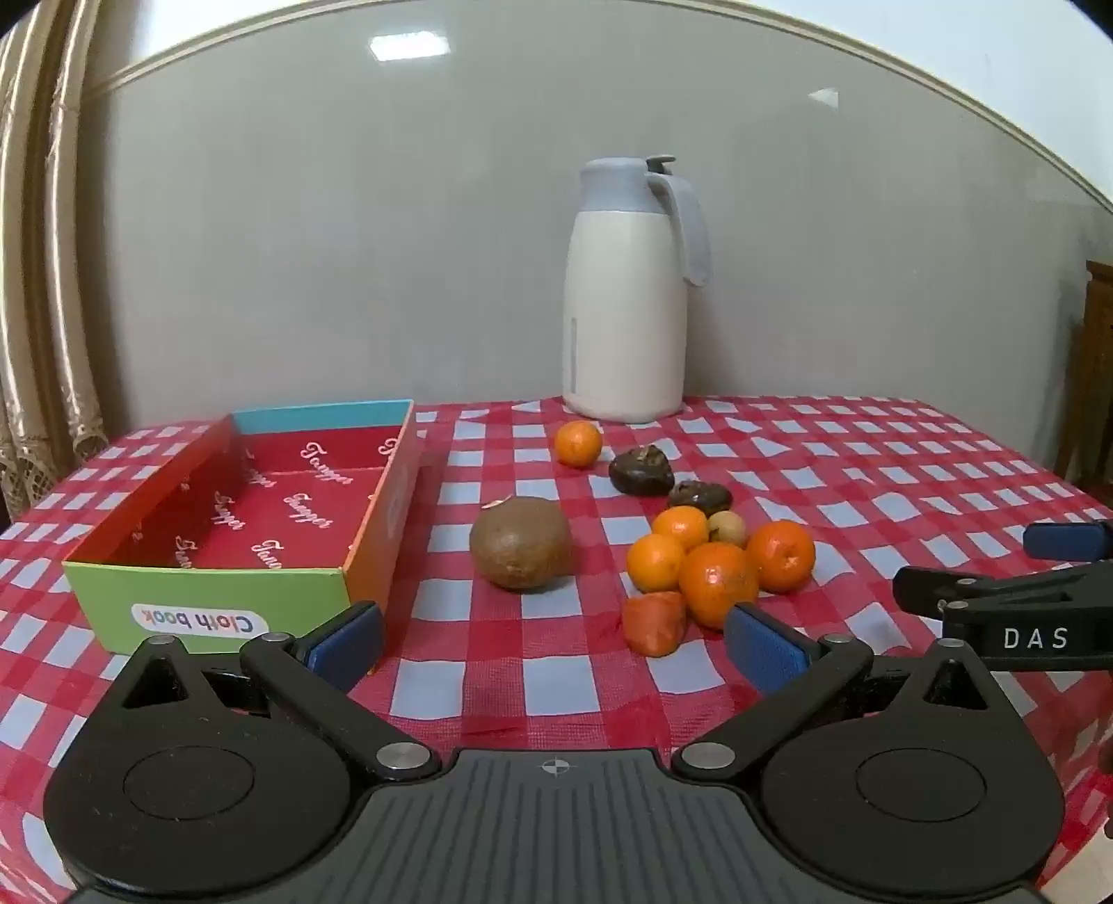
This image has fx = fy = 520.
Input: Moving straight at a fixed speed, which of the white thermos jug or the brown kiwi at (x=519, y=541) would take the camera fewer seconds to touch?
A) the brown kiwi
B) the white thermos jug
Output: A)
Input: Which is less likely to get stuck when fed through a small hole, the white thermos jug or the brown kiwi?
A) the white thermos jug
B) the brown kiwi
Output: B)
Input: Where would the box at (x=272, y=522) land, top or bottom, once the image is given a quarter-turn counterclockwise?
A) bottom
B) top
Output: A)
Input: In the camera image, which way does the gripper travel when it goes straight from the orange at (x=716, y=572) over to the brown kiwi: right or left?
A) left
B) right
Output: A)
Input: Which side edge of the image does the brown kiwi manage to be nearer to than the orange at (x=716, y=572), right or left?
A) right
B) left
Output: B)
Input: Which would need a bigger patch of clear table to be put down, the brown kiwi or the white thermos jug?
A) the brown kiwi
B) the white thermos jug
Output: B)
